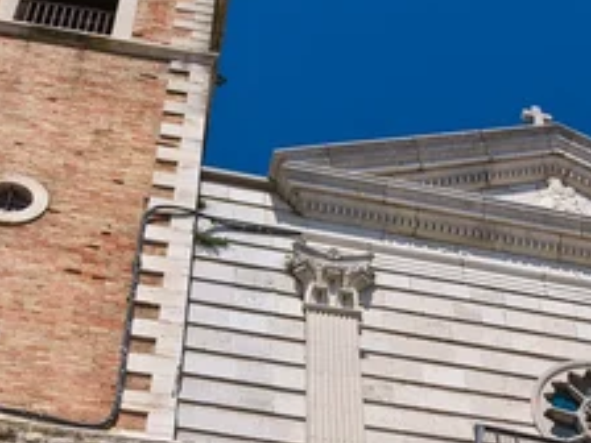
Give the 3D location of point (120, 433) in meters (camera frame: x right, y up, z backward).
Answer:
(-1.31, -1.58, -11.07)

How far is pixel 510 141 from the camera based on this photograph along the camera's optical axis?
1642 centimetres

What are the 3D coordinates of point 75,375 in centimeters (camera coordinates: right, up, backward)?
(-172, -120, -1160)

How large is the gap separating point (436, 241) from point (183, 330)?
3538 millimetres

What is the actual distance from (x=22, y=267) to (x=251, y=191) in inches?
115

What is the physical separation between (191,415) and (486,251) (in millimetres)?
4246

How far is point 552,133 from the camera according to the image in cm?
1669

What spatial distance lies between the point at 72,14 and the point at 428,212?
5360 millimetres

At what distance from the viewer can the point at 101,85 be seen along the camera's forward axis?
50.2ft

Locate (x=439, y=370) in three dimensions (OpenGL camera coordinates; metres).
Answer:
(1.27, -1.31, -13.05)

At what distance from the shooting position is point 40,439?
10812 millimetres

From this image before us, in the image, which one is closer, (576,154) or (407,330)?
(407,330)

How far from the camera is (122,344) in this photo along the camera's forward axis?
471 inches

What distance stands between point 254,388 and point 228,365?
343 mm

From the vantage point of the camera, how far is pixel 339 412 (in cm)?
1222

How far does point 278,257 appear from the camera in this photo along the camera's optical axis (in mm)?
13882

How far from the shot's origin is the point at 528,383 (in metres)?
13.2

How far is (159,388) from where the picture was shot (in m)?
11.6

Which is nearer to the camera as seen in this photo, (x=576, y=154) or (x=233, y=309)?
(x=233, y=309)

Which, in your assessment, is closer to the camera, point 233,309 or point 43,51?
point 233,309

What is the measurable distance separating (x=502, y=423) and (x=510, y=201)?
3.36m
